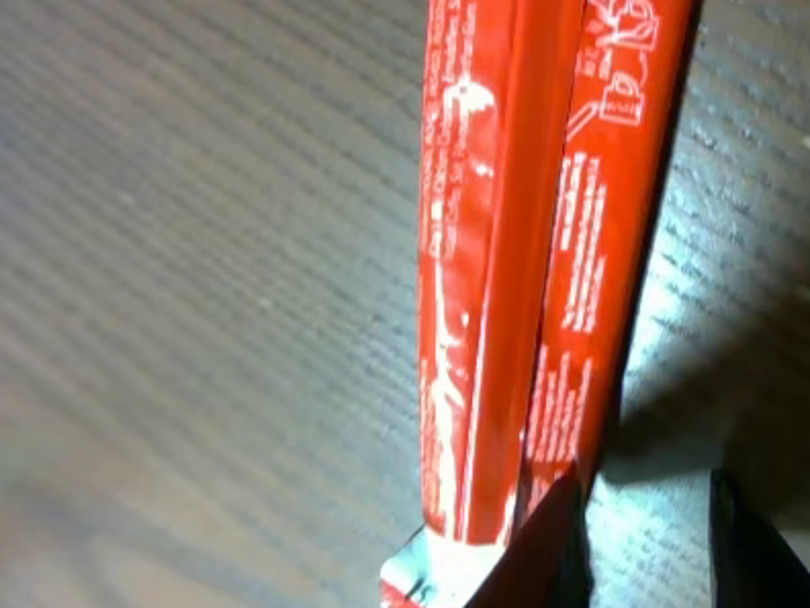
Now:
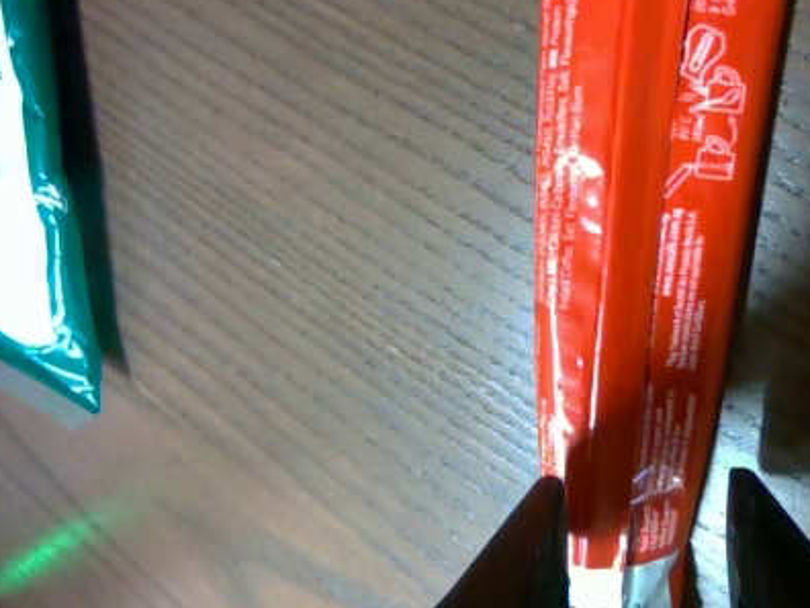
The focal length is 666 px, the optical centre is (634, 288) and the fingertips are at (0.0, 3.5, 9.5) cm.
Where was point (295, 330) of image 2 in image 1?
[151, 277]
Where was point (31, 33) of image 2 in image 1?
out of view
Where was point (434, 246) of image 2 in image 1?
[313, 188]
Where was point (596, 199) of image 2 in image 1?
[488, 137]
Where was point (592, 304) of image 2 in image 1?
[481, 255]
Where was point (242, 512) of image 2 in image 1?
[90, 483]
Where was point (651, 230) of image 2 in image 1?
[549, 175]
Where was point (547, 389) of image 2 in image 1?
[428, 348]
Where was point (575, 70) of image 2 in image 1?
out of view
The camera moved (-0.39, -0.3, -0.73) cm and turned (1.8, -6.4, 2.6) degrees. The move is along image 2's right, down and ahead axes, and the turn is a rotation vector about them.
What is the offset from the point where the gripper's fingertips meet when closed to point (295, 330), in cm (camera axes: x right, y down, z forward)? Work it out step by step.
In image 1: (151, 277)
Lens distortion: small
Corrected for the turn = (151, 277) rotated by (-1.8, 6.4, -2.6) degrees = (257, 317)
Disparity in x = 257 − 295 = -38 px
Pixels from centre = 257 − 634 = -377 px
Depth = (focal length × move right − pixels from centre × move ahead) / disparity = (666 × (-0.39) − (-377) × (-0.73)) / (-38) = (-259.74 − 275.21) / (-38) = -534.95 / (-38) = 14.1 cm
Right of the camera = (x − centre x) × depth / focal length = (295 − 634) × 14.1 / 666 = -7.2 cm
Down from the camera = (y − centre y) × depth / focal length = (330 − 288) × 14.1 / 666 = 0.9 cm
From the fingertips = (right, down, depth) − fingertips = (-7.2, 0.9, 14.1) − (0.0, 3.5, 9.5) = (-7.2, -2.6, 4.6) cm
If I closed now, would that point be between the fingertips? no
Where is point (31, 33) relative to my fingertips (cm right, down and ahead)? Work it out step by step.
In image 1: out of view, so can't triangulate
Estimated depth ≈ 12.7 cm
Right of the camera = (x − centre x) × depth / focal length = (31 − 634) × 12.7 / 666 = -11.5 cm
Down from the camera = (y − centre y) × depth / focal length = (33 − 288) × 12.7 / 666 = -4.9 cm
From the fingertips = (right, down, depth) − fingertips = (-11.5, -4.9, 12.7) − (0.0, 3.5, 9.5) = (-11.5, -8.4, 3.2) cm
If I closed now, would that point be between the fingertips? no
